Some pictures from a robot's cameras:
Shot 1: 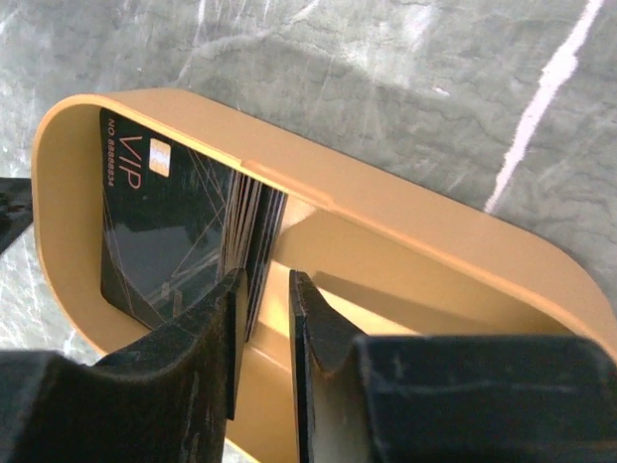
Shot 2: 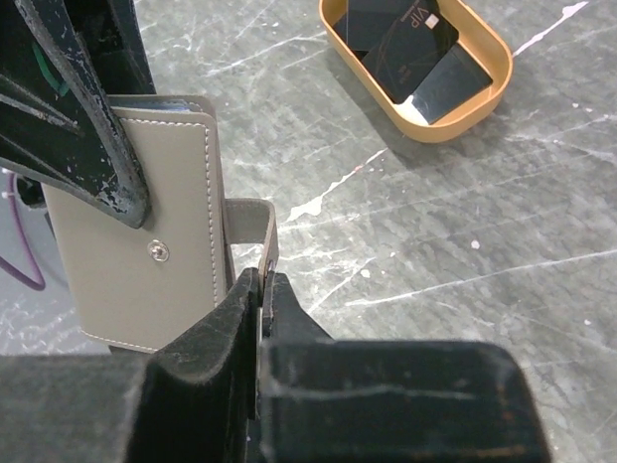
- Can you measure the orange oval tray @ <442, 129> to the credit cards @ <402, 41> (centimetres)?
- About 10.0 cm
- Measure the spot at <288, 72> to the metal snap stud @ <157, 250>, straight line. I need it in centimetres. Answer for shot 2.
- About 34.0 cm
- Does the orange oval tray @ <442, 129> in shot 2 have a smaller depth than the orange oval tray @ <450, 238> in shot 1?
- No
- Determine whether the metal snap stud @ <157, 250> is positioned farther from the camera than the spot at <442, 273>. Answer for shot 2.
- No
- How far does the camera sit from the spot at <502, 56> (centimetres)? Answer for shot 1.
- About 11.2 cm
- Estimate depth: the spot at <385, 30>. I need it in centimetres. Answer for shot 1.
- About 12.1 cm
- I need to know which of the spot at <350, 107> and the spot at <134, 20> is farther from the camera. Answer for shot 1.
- The spot at <134, 20>
